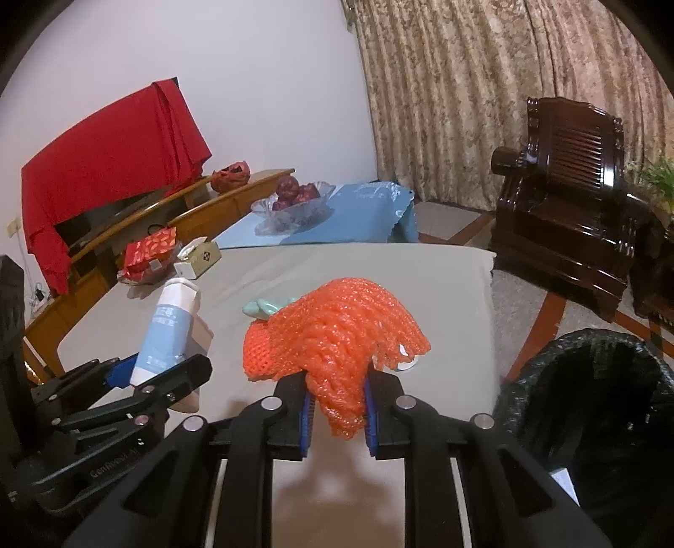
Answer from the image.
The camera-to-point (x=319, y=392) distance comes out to 9.1 cm.
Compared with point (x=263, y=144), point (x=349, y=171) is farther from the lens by 61.2 cm.
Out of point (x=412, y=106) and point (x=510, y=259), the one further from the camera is point (x=412, y=106).
